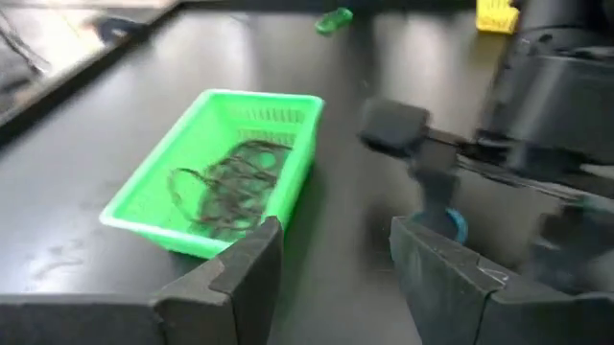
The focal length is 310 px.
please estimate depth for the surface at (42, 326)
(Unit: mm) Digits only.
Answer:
35
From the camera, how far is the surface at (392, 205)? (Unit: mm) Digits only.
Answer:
242
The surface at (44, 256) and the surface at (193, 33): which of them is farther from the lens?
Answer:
surface at (193, 33)
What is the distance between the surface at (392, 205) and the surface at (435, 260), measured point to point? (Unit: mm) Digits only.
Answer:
171
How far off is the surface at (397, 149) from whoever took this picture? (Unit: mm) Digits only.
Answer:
176
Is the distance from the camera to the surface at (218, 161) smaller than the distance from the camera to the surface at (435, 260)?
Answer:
no
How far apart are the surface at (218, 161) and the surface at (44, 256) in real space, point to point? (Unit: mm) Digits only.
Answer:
156
